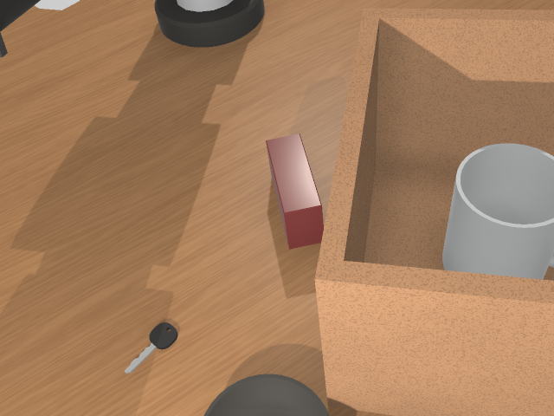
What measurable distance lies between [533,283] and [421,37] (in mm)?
245

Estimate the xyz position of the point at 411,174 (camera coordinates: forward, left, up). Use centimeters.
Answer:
(58.5, -13.1, 3.2)

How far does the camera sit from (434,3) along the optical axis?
0.777 m

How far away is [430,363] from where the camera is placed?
36.8 cm

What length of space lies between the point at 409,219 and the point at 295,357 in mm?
168

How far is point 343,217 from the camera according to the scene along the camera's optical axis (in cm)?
34.5

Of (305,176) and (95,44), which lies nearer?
(305,176)

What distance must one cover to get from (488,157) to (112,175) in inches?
14.77

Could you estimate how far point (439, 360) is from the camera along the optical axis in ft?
1.191

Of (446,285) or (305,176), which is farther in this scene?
(305,176)

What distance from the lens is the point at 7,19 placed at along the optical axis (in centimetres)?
36.9

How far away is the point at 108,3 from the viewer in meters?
0.862

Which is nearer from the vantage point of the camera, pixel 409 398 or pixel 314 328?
pixel 409 398

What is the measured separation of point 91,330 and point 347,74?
40.1cm

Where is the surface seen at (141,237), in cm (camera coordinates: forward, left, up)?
(57.4, 12.9, -2.8)

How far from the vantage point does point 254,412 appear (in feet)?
1.468

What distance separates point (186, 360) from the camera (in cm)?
48.5
